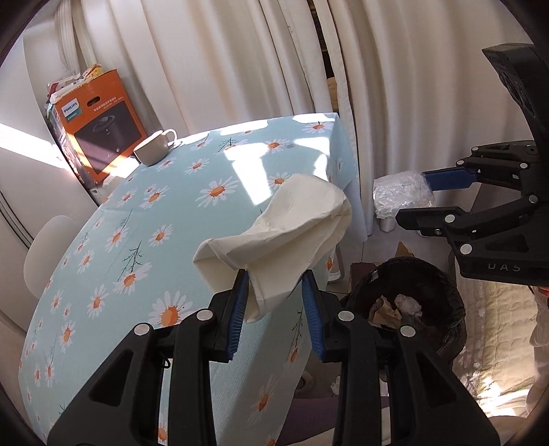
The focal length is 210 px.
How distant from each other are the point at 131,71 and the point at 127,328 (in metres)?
1.311

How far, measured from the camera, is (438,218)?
105 millimetres

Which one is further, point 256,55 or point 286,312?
point 256,55

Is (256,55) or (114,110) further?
(114,110)

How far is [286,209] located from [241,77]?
79.4 cm

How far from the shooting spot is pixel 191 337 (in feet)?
0.204

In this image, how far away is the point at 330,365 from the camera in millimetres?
647

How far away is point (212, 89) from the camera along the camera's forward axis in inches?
30.02

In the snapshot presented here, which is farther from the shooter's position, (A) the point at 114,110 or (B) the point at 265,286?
(A) the point at 114,110

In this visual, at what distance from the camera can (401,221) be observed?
0.137 meters

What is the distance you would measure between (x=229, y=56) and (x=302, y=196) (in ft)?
2.609

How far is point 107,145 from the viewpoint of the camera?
800 mm

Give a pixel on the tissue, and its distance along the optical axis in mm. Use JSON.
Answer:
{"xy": [275, 237], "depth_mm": 108}

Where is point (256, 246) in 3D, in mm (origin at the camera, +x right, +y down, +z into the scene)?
(-9, 11, 104)

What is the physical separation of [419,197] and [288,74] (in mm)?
671

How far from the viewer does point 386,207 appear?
0.151 m

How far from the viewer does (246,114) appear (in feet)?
2.542

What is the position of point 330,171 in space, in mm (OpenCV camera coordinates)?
(89, -83, 318)

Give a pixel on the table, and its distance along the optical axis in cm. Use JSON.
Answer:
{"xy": [144, 220], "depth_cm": 30.5}
